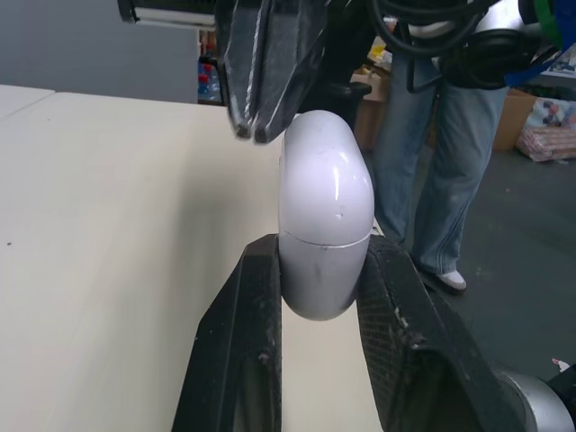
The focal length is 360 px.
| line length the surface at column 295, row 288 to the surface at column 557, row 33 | 0.28 metres |
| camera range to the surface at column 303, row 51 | 0.09 metres |
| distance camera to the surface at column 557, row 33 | 0.24 metres |
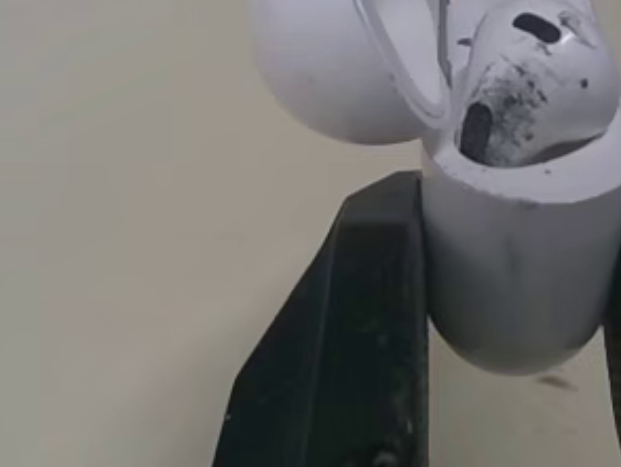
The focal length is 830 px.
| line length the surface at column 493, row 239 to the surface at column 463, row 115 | 0.01 metres |
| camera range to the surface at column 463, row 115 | 0.07 metres |
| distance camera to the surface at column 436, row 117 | 0.07 metres |
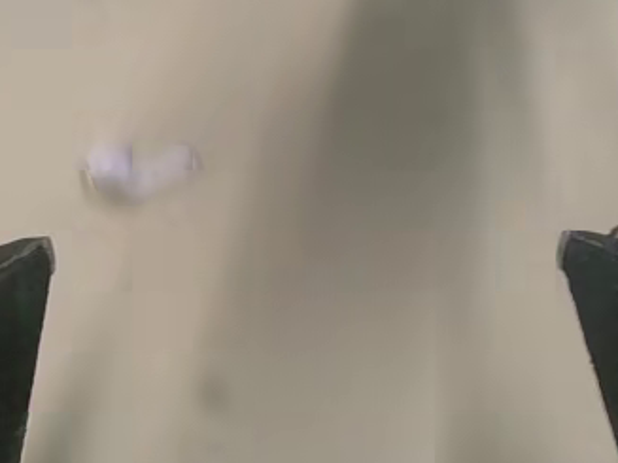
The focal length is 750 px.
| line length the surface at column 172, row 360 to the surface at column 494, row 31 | 0.18 metres |
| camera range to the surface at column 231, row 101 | 0.23 metres |
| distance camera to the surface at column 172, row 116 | 0.22 metres |
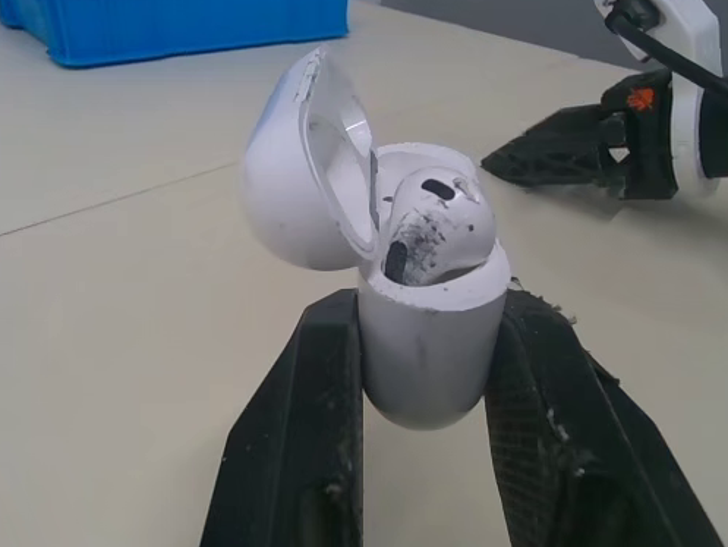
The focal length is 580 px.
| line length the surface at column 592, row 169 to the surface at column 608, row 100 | 0.04 metres |
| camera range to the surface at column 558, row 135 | 0.31 metres |
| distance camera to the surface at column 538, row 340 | 0.07 metres |
